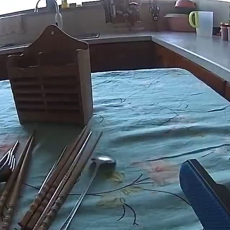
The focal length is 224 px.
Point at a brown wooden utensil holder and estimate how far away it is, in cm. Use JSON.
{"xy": [52, 81], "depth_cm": 39.2}
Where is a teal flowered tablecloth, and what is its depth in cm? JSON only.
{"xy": [171, 136], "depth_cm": 33.5}
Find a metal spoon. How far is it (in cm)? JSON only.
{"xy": [80, 201], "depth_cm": 23.0}
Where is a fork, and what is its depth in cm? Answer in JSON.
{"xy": [5, 165], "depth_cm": 30.0}
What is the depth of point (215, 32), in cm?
128.7
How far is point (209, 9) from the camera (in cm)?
148.3
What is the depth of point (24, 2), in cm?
206.3
